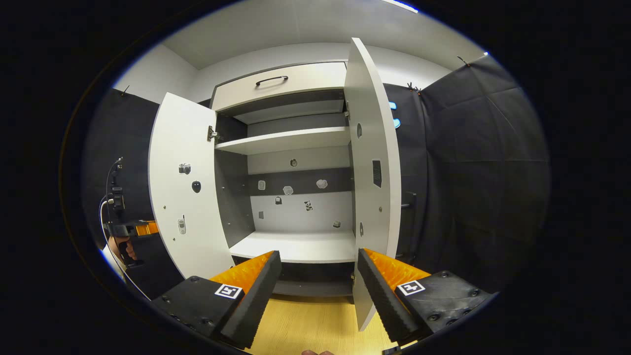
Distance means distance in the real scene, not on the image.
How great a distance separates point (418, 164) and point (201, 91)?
1089mm

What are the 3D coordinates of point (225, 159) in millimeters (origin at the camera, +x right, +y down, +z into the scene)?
(-183, -51, 276)

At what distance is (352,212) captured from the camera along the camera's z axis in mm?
361

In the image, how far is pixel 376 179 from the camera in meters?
0.115

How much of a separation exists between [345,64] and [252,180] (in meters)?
0.356

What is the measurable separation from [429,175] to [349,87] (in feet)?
1.473

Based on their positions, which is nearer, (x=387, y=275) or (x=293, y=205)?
(x=387, y=275)

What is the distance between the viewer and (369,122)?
4.55 inches

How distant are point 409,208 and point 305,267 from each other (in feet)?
1.266

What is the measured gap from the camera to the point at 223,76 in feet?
1.775

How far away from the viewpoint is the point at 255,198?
14.76 inches

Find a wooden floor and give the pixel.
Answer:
(310, 325)

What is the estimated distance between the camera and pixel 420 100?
437 mm

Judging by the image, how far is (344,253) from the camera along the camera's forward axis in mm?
254

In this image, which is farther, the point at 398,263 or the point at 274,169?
the point at 274,169

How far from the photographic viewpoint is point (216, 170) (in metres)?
0.248

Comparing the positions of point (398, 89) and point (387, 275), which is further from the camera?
point (398, 89)

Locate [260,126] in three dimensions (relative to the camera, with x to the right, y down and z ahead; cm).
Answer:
(-14.1, -15.5, 35.4)
